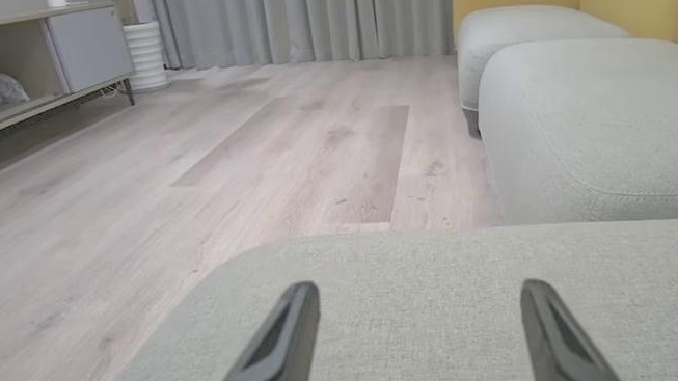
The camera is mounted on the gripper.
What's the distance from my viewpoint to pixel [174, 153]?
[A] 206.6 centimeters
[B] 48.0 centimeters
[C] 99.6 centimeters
A
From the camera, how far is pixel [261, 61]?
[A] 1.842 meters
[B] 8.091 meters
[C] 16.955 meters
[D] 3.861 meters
D
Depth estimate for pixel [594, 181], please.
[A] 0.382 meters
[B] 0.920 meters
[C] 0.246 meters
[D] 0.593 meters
D
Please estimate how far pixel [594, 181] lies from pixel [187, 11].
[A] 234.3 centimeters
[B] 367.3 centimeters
B
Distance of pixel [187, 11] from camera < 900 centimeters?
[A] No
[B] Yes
B
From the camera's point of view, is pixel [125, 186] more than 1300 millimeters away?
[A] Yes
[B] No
A
